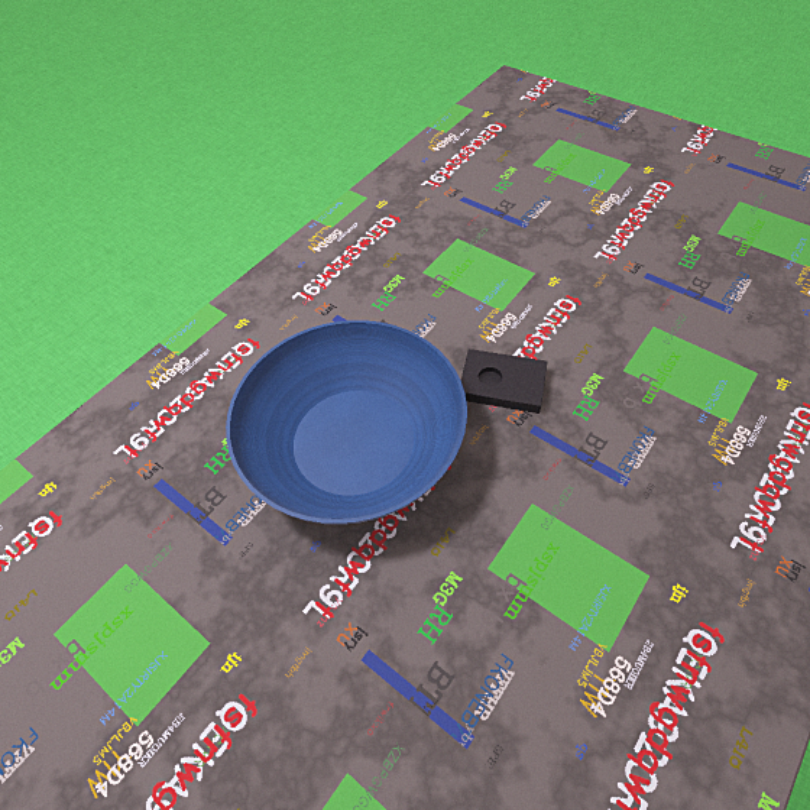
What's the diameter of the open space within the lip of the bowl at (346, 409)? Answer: 174 mm
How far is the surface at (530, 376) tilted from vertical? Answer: 90°
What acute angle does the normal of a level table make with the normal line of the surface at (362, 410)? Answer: 0°
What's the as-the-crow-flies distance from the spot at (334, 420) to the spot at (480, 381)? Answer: 128 mm
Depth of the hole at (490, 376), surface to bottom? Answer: 6 mm
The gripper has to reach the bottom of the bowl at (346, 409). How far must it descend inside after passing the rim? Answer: 44 mm
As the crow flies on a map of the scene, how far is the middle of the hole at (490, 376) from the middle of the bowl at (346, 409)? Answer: 126 mm
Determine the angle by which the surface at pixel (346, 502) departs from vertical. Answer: 51°
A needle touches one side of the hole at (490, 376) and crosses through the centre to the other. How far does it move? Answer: 20 mm
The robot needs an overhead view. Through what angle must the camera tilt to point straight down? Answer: 34°
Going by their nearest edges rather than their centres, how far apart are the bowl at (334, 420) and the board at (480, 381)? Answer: 23 mm
